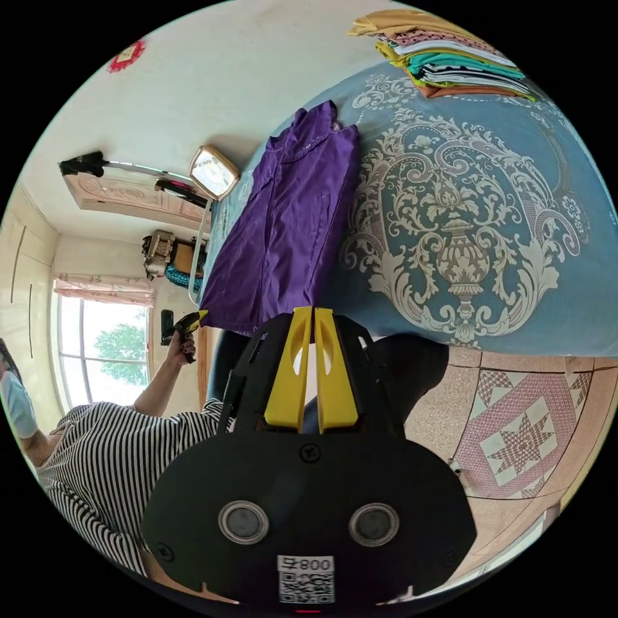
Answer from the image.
Compute the depth of point <275, 194> in camera coordinates. [cm] Leave out the unit. -> 44.9
Q: distance between point <223, 373> and point <180, 277>, in cm? Leave out the unit. -> 223.5
what is distance of point <180, 277> to the camera
[cm] Leave out the unit. -> 201.7
If I'm looking through this camera, how far away is point <223, 373>, in cm? Leave out the unit. -> 48.2
What margin of depth does point <361, 209> have over point <420, 248>, in cm? Leave out the unit. -> 7.2
Which is closer to the camera if you compare point <226, 224> and point <190, 228>? -> point <226, 224>
